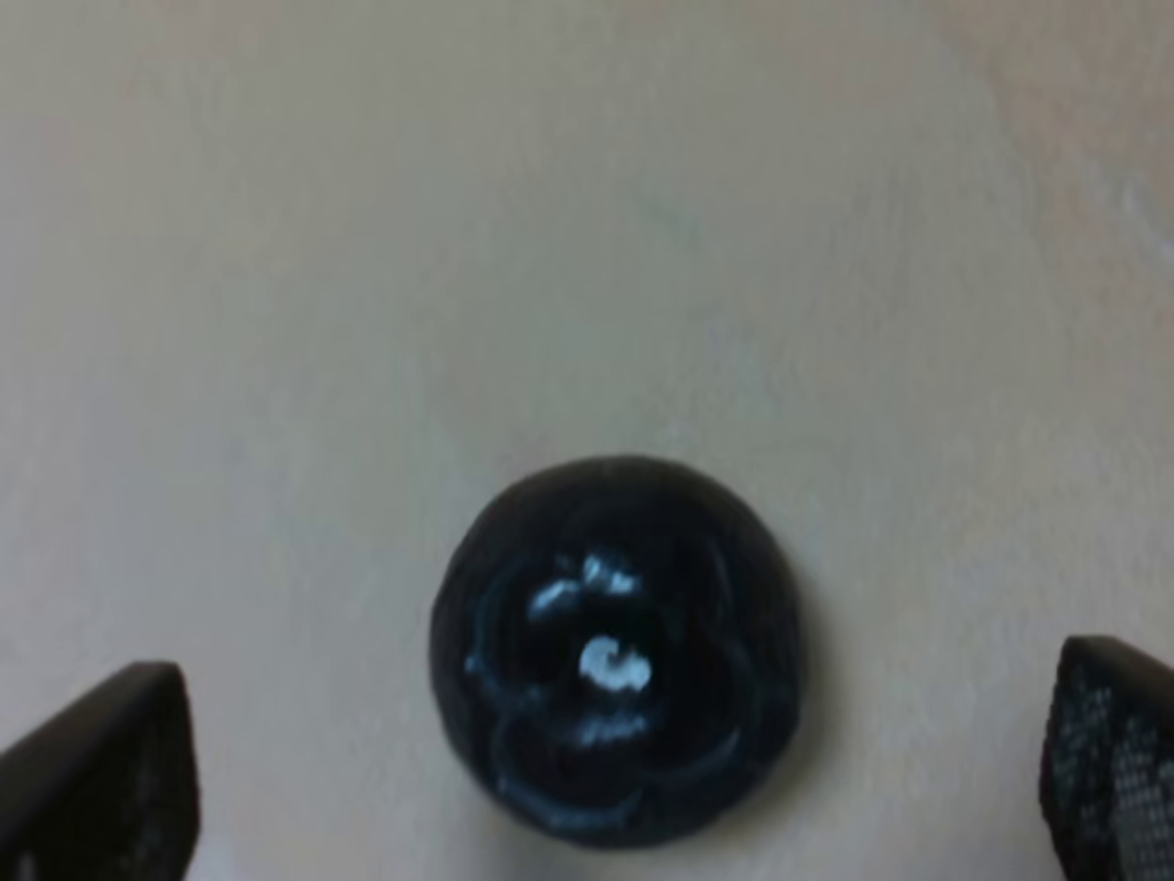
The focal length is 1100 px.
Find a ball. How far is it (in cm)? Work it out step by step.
Position in the image: (619, 650)
Opposite edges: (616, 457), (616, 847)
Size in the image = 847 - 457 = 390 px
True size ~ 5.6 cm
Distance = focal length * true size / size in the image = 1100 * 5.6 / 390 = 15.8 cm
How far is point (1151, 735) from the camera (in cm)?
10.7
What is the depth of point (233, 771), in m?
0.205
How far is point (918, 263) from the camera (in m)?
0.199
